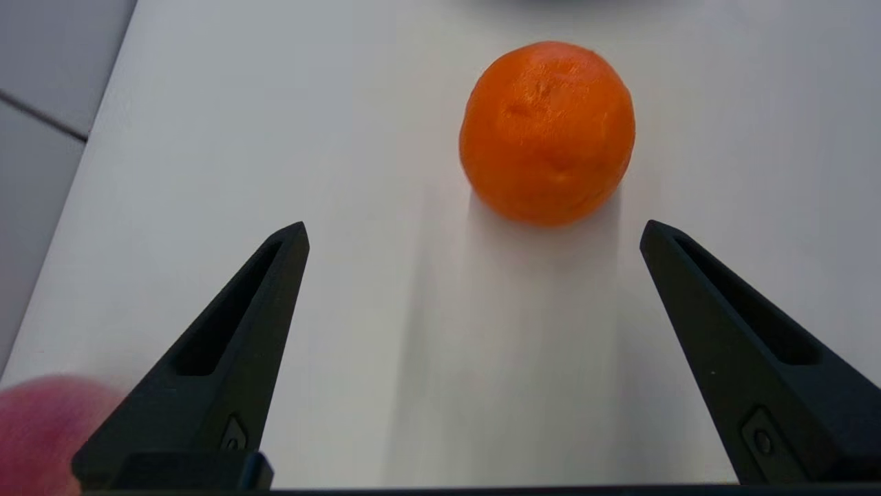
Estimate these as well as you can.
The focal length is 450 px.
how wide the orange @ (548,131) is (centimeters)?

6.7

